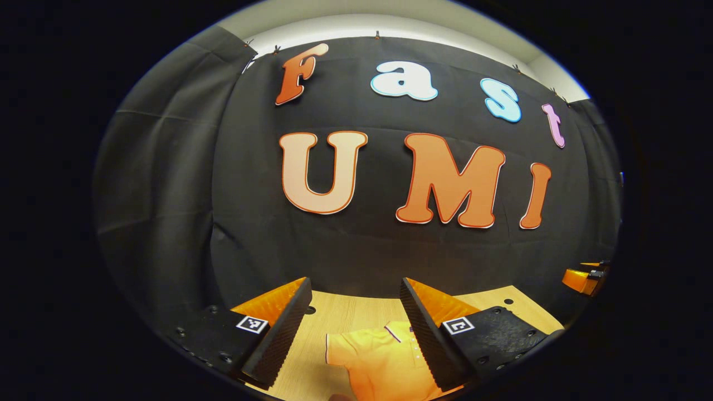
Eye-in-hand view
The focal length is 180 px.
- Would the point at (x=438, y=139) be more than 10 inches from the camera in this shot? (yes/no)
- Yes.
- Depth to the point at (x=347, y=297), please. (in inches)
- ~25.6 inches.
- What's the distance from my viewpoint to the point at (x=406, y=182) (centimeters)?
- ~54.2 centimeters.
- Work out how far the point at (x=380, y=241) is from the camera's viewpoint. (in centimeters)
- ~60.0 centimeters.
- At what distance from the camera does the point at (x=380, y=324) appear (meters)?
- ~0.480 meters.
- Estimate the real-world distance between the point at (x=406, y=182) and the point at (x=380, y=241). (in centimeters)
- ~24.4 centimeters.
